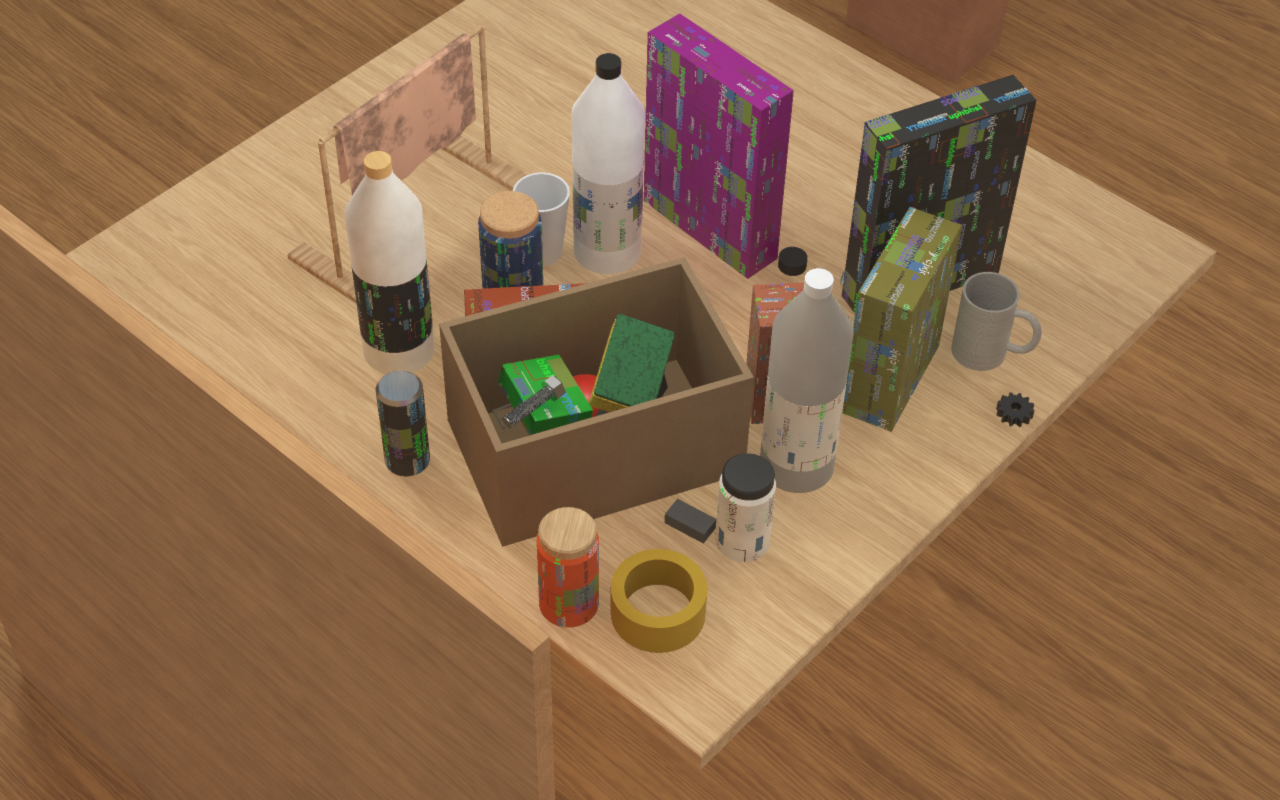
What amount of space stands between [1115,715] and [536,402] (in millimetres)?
1196

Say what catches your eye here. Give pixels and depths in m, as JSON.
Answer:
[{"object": "jar", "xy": [510, 241], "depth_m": 2.380}, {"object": "can", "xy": [403, 423], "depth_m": 2.229}]

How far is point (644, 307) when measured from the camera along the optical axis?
2.33 m

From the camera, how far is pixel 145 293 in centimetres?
249.2

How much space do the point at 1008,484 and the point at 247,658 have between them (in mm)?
1507

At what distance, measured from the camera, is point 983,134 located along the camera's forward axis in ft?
7.61

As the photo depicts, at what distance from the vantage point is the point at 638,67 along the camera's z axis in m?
2.79

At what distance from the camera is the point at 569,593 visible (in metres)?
2.12

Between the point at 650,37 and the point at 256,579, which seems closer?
the point at 256,579

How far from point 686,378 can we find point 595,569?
37.5 cm

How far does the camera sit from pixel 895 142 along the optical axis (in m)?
2.26

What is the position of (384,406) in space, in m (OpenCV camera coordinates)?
(-0.285, 0.007, 2.213)

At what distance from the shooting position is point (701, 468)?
7.472 ft

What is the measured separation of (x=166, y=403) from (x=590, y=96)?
72.7 centimetres

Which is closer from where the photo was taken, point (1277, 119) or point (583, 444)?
point (583, 444)

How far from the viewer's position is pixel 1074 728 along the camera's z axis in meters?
2.92

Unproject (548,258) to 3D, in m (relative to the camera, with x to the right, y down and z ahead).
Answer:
(-0.117, -0.180, 2.524)

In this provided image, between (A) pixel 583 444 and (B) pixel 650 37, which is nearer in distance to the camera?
(A) pixel 583 444
